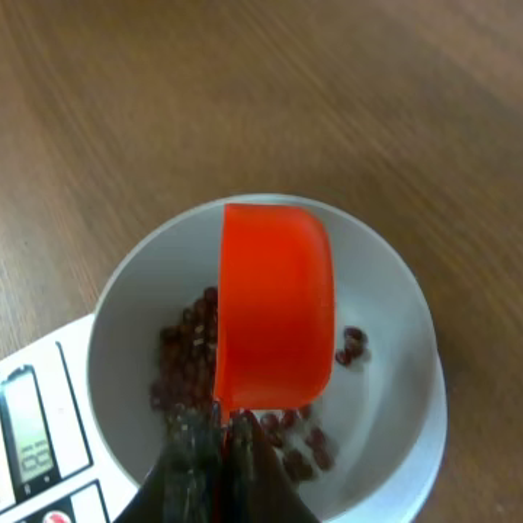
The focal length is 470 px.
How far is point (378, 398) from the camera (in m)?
0.185
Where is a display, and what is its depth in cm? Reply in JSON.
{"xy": [34, 464], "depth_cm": 22.2}
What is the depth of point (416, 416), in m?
0.147
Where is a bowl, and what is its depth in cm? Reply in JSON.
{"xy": [379, 407], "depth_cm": 18.1}
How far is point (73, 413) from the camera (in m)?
0.227
